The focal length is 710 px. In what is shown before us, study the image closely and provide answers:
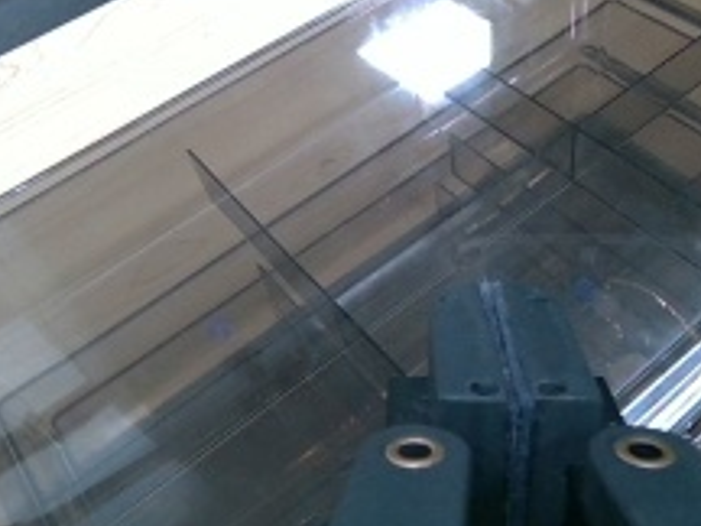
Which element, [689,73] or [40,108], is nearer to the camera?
[689,73]

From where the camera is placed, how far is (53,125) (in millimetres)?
342

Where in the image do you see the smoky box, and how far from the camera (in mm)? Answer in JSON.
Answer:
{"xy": [212, 154], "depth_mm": 185}

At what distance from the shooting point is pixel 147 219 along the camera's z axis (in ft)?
0.60

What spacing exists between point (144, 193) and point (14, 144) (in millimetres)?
195

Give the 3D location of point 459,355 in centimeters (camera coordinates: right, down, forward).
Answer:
(1.4, 1.2, 8.8)

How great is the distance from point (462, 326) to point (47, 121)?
30.3cm

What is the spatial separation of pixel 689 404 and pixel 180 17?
33.8 centimetres

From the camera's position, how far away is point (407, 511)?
6.2 cm

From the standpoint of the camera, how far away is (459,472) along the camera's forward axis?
0.07 metres

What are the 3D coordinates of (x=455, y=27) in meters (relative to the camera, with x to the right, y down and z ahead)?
(0.031, -0.068, 0.207)

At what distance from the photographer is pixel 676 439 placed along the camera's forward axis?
69 mm

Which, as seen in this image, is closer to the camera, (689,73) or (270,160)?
(270,160)

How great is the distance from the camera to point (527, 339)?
9.1 centimetres

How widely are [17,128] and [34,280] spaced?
0.20 m

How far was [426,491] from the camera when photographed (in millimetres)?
64

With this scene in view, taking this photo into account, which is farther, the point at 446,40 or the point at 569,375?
the point at 446,40

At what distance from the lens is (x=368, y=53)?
19.5cm
